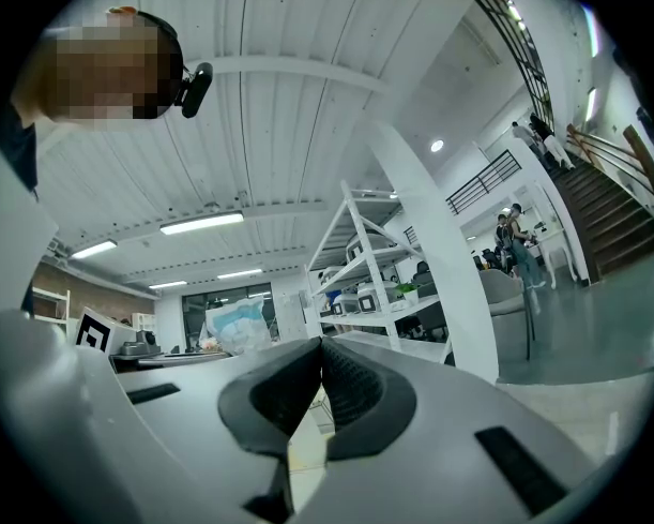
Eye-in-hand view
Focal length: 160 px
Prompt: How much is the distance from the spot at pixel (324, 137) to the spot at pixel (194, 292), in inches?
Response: about 223.5 inches

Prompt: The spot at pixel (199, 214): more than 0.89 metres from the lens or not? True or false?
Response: true

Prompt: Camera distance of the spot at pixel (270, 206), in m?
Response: about 2.394 metres

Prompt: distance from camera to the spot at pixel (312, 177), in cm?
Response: about 209.6 centimetres

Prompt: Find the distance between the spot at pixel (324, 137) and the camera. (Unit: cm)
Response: about 154.3 centimetres

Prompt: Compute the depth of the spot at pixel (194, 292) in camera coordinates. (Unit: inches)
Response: about 171.6 inches

